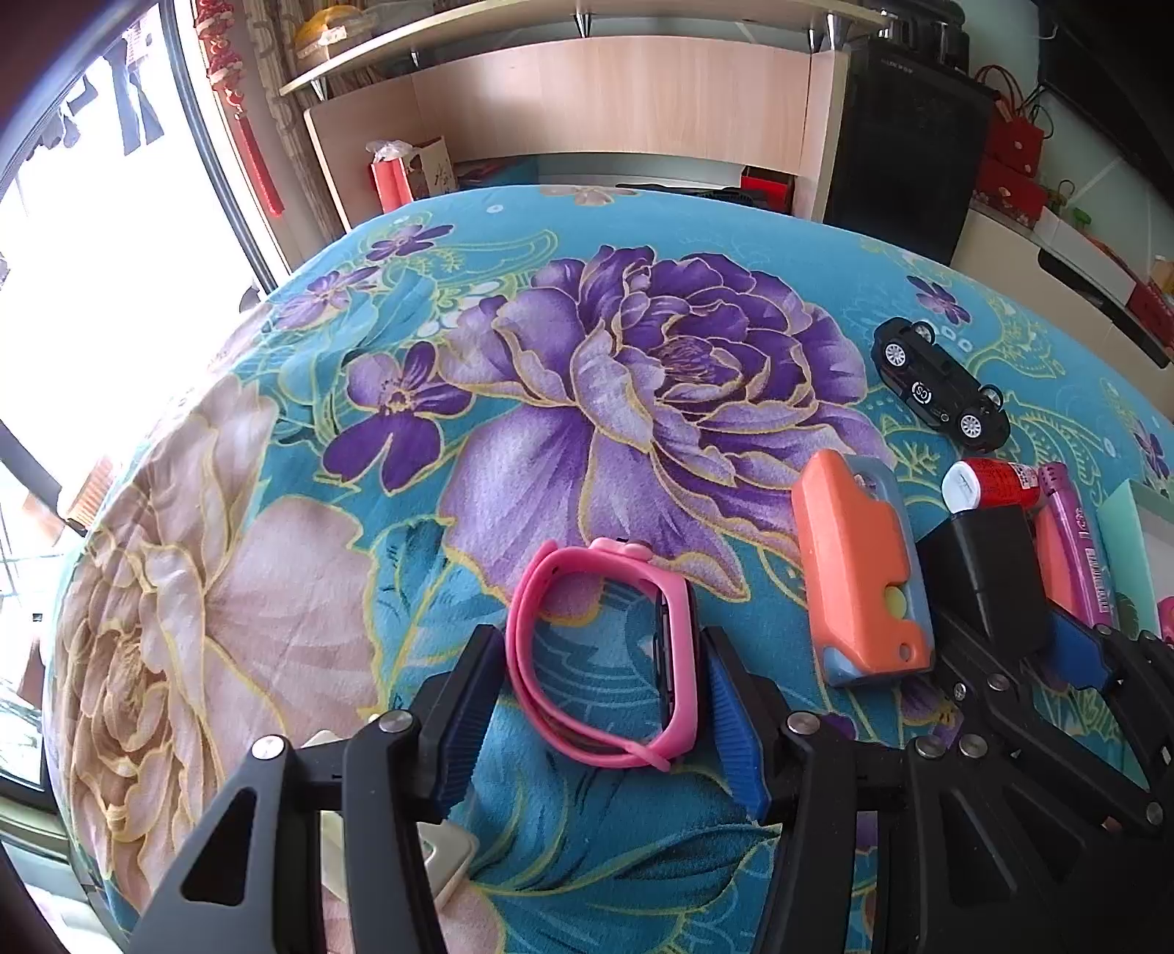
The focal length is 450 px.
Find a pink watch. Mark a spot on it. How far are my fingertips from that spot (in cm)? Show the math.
Where the fingertips would meet: at (594, 635), depth ~ 13.1 cm
Pink watch: at (621, 561), depth ~ 12.5 cm
Forward = object depth - fingertip depth = 12.5 - 13.1 = -0.6 cm
Right of the fingertips ~ 0.8 cm
Down from the fingertips ~ -2.3 cm
Straight-line distance = sqrt(forward**2 + right**2 + down**2) = sqrt((-0.6)**2 + 0.8**2 + (-2.3)**2) = 2.5 cm
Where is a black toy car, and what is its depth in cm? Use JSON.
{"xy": [927, 379], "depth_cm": 14.2}
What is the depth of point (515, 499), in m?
0.147
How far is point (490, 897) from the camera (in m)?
0.085
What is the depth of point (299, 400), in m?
0.173
